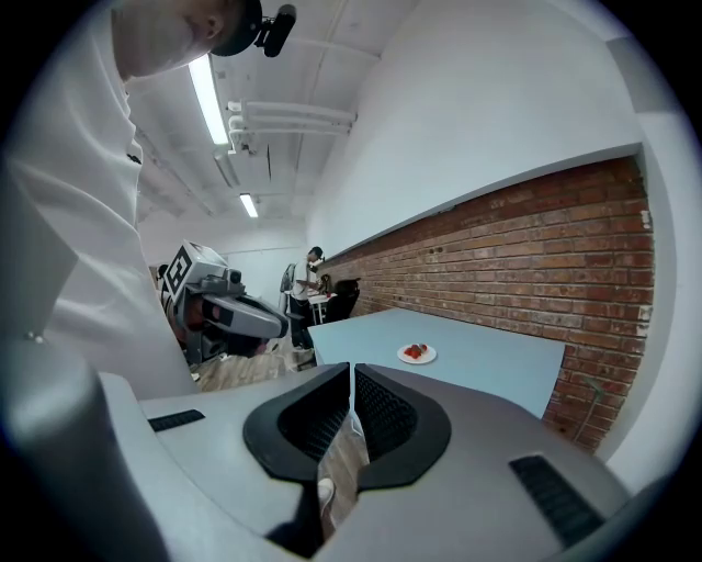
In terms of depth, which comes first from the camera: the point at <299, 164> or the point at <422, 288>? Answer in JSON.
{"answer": "point at <422, 288>"}
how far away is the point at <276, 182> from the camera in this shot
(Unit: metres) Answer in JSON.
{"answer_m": 2.80}
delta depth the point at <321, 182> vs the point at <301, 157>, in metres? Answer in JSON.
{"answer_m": 0.51}
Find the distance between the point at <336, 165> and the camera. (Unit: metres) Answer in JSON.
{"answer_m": 2.00}
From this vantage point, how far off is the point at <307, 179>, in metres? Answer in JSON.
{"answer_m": 2.83}
